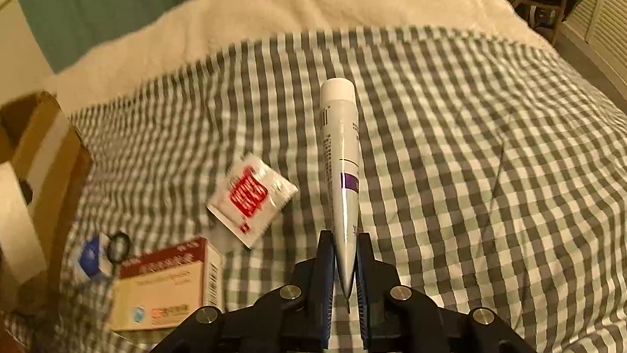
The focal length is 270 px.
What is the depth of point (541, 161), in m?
0.186
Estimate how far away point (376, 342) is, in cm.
6.1
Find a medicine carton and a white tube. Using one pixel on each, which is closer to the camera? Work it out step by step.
Medicine carton: at (168, 288), depth ≈ 15.4 cm
White tube: at (342, 160), depth ≈ 11.5 cm
Compare the depths: 11.5 < 15.4
Answer: white tube
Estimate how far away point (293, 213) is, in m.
0.211
